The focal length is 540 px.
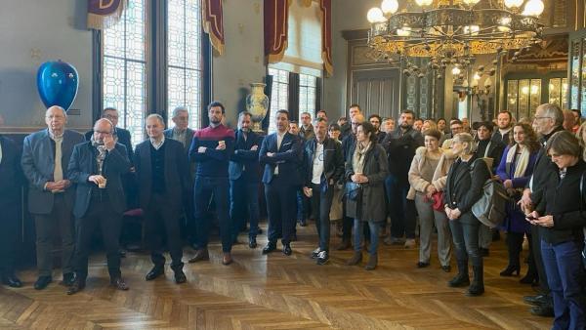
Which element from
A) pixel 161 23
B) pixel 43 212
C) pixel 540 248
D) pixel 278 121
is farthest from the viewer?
pixel 161 23

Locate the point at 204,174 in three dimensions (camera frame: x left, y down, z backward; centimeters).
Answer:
(79, 8, -486)

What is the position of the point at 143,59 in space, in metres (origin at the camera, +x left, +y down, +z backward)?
(1.73, -1.23, -6.29)

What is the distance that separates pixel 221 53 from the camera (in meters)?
7.17

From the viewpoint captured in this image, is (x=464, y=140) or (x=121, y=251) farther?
(x=121, y=251)

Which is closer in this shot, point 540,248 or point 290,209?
point 540,248

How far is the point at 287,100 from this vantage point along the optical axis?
9.02 m

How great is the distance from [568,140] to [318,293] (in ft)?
6.78

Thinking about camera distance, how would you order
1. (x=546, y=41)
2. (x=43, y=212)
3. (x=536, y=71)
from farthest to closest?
(x=536, y=71)
(x=546, y=41)
(x=43, y=212)

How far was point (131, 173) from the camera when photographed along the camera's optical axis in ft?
17.2

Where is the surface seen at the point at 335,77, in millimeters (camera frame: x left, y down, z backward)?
(-807, -1661, -10336)

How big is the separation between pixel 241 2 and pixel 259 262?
4136 mm

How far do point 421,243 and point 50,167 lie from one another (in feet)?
10.5

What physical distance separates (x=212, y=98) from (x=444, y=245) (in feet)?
12.4

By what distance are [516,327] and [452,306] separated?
50cm

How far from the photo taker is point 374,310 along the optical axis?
12.2 ft

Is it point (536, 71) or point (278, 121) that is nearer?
point (278, 121)

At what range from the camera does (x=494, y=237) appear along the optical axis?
6.07 meters

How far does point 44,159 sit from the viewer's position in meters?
4.19

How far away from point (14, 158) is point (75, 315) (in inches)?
58.3

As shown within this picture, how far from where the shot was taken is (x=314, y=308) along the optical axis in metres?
3.77

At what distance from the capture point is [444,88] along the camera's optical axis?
32.6 ft

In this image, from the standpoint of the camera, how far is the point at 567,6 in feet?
28.8
